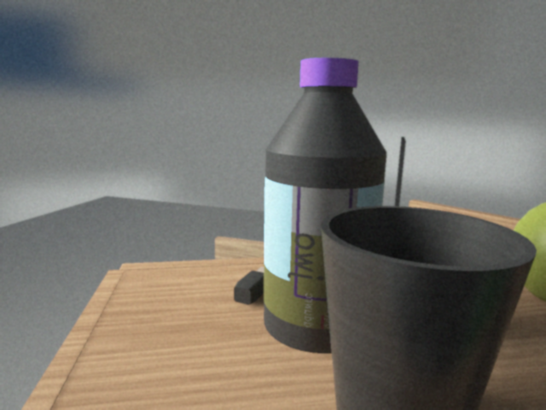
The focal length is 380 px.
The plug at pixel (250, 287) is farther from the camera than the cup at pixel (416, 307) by 13.9 cm.
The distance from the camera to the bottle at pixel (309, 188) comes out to 18.5 cm.
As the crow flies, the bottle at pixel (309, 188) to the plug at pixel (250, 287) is 9.7 cm.
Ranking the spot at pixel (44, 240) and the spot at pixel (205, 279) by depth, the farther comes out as the spot at pixel (44, 240).
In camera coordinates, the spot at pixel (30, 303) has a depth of 272.4 cm.
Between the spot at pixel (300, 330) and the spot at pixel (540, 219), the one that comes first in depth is the spot at pixel (300, 330).
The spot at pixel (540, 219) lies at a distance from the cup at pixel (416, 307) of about 18.9 cm.
